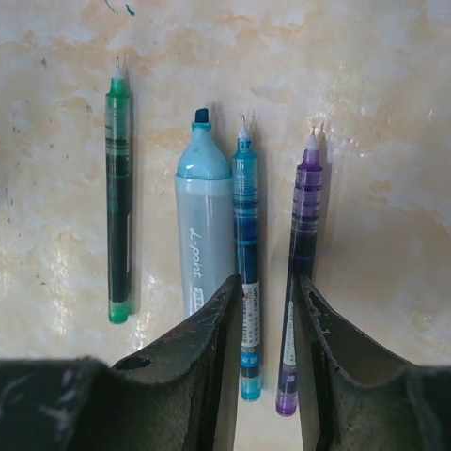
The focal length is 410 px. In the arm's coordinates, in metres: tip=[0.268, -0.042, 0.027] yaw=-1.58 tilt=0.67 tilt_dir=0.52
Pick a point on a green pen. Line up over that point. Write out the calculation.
Green pen: at (116, 105)
Spot straight below the gripper: (284, 268)
Offset right in the picture: about -0.070 m
Offset up in the picture: about 0.062 m
Picture right, in the arm's axes = (cos(yaw), sin(yaw)) = (cos(-1.58), sin(-1.58)) = (-0.009, -1.000)
Picture up, in the arm's axes = (-sin(yaw), cos(yaw)) = (1.000, -0.009)
Move = offset right * picture right + offset up * picture up = -0.070 * (-0.009, -1.000) + 0.062 * (1.000, -0.009) = (0.063, 0.069) m
New position = tip + move = (0.268, -0.042) + (0.063, 0.069) = (0.331, 0.027) m
Length of the move = sqrt(0.063^2 + 0.069^2) = 0.093 m
Lined up before the move (within 0.02 m)? 0.093 >= 0.02, so no
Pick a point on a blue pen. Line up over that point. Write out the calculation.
Blue pen: at (244, 160)
Spot straight below the gripper: (284, 268)
Offset right in the picture: about -0.013 m
Offset up in the picture: about 0.044 m
Picture right, in the arm's axes = (cos(yaw), sin(yaw)) = (cos(-1.58), sin(-1.58)) = (-0.009, -1.000)
Picture up, in the arm's axes = (-sin(yaw), cos(yaw)) = (1.000, -0.009)
Move = offset right * picture right + offset up * picture up = -0.013 * (-0.009, -1.000) + 0.044 * (1.000, -0.009) = (0.044, 0.013) m
New position = tip + move = (0.268, -0.042) + (0.044, 0.013) = (0.312, -0.029) m
Length of the move = sqrt(0.044^2 + 0.013^2) = 0.046 m
Lined up before the move (within 0.02 m)? 0.046 >= 0.02, so no
